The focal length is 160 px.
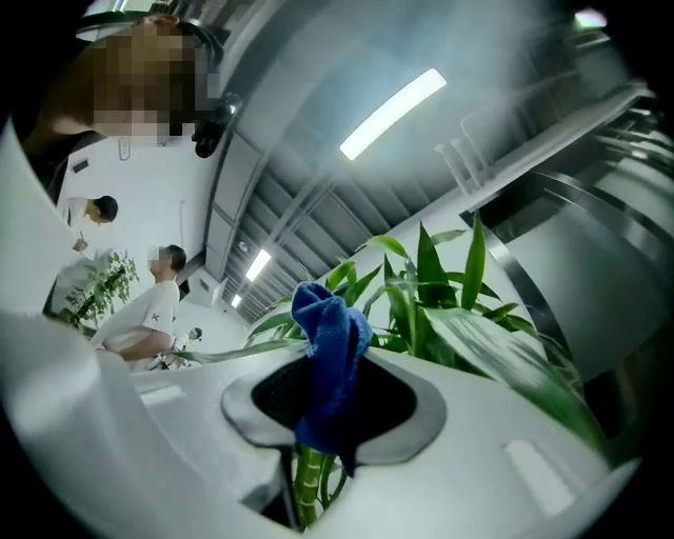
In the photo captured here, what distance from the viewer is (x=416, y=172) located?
150.0 cm

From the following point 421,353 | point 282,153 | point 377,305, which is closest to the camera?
point 421,353

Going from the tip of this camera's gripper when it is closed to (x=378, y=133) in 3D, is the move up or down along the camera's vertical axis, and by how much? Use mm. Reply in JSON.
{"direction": "up", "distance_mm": 1270}

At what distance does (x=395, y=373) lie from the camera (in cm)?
6.7

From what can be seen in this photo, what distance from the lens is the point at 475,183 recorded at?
1.057 m

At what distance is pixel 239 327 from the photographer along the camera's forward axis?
455.1cm

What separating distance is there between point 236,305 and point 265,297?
1.545 meters

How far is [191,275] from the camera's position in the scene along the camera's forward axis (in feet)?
11.031

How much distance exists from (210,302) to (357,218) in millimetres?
5106

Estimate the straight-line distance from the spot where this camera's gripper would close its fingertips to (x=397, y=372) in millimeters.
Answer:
53

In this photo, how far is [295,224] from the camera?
2.366 metres

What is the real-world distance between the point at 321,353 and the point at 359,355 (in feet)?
0.074

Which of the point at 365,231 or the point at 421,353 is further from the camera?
the point at 365,231

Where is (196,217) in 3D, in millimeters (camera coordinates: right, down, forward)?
(-2862, -1012, 2472)

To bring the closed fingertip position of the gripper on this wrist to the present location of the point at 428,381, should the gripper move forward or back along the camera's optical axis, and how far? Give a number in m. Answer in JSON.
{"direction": "back", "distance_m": 0.050}

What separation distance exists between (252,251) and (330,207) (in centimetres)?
207.9

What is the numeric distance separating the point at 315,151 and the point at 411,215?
1.407 meters

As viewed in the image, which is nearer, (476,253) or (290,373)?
(290,373)

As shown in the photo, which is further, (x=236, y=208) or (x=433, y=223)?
(x=236, y=208)

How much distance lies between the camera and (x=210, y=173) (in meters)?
1.993

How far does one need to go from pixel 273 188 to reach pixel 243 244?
1206 millimetres

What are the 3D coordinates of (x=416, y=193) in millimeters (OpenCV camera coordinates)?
(895, -867, 1642)

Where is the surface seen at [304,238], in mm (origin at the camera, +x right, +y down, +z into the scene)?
(-564, -482, 2544)

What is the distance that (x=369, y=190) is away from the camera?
1794 millimetres

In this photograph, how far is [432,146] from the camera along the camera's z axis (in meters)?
1.279

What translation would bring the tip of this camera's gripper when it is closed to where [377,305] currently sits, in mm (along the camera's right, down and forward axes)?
(278, 217, 988)

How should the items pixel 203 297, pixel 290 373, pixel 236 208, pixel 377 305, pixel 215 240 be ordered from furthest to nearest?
pixel 203 297 > pixel 215 240 > pixel 236 208 > pixel 377 305 > pixel 290 373
